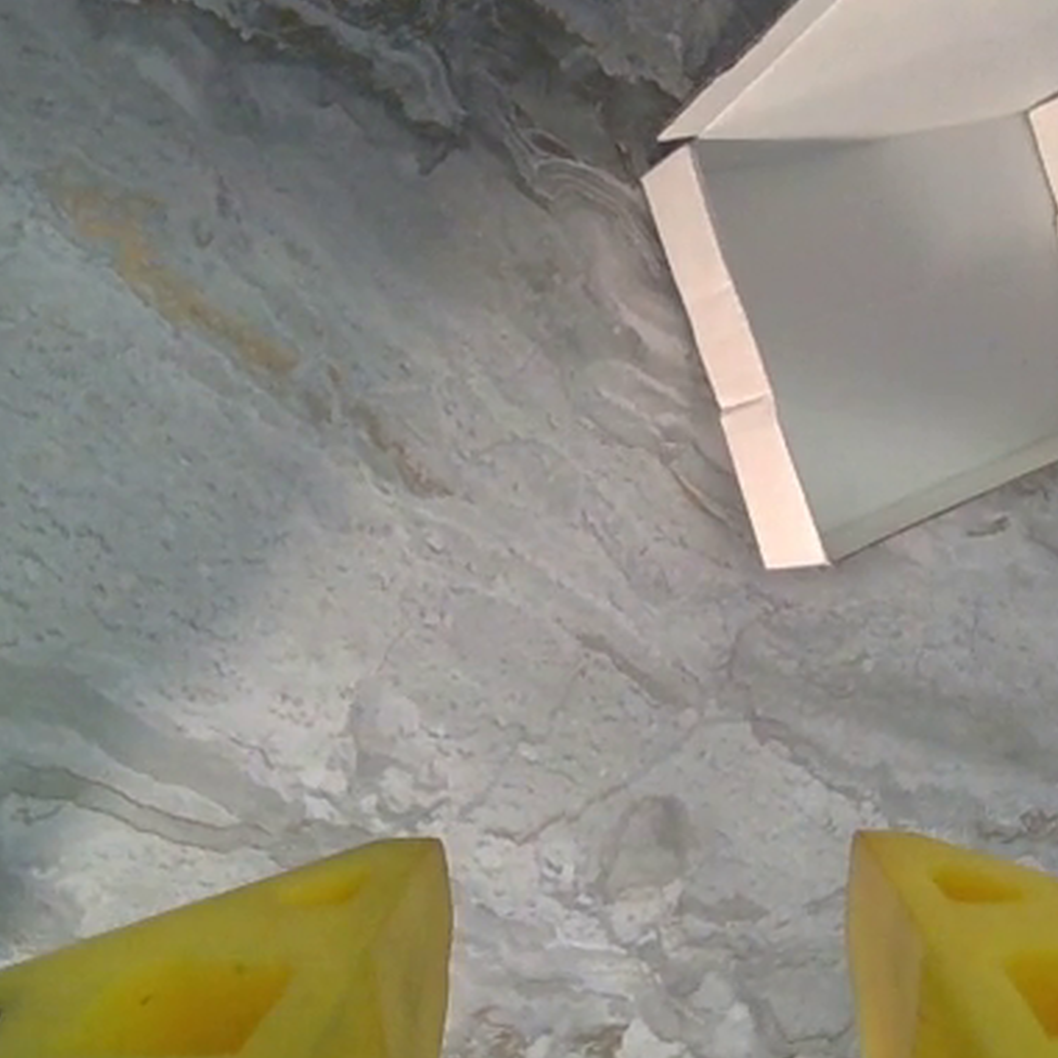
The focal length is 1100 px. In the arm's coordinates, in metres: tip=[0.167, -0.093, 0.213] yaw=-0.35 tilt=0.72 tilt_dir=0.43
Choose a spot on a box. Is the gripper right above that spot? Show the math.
Box: pixel (889, 201)
Where the gripper would land: (202, 656)
Gap right in the image ~ 0.233 m
Gap up in the image ~ 0.148 m
Image right, in the arm's axes = (cos(yaw), sin(yaw)) = (cos(-0.35), sin(-0.35)) = (0.939, -0.343)
Image up, in the arm's axes = (-sin(yaw), cos(yaw)) = (0.343, 0.939)
Move = gap right * image right + gap up * image up = 0.233 * (0.939, -0.343) + 0.148 * (0.343, 0.939) = (0.270, 0.059) m
Target = tip + move = (0.167, -0.093) + (0.270, 0.059) = (0.437, -0.034) m
Distance to move = sqrt(0.270**2 + 0.059**2) = 0.276 m
Lined up (within 0.02 m)? 0.276 >= 0.02, so no
